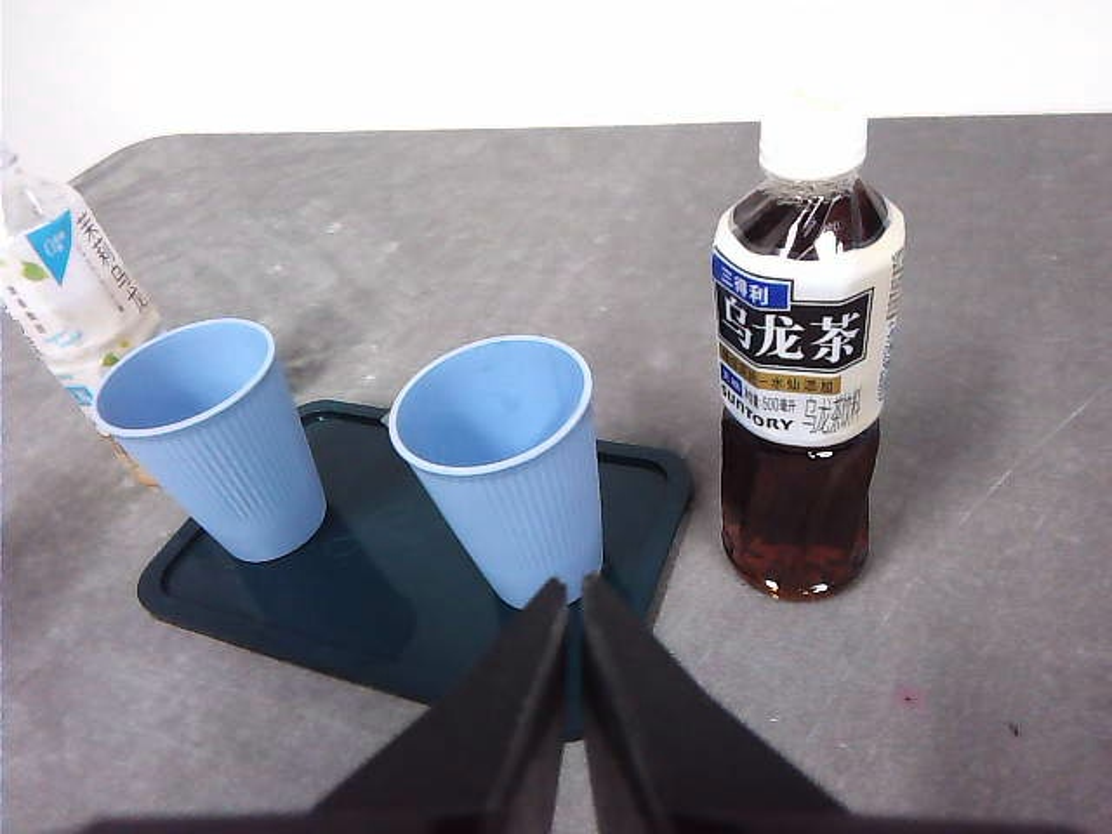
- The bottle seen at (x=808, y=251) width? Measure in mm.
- Just about 54 millimetres.
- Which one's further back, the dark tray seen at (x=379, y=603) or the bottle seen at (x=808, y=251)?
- The dark tray is further away.
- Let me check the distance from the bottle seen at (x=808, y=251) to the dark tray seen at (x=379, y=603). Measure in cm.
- About 26.0 centimetres apart.
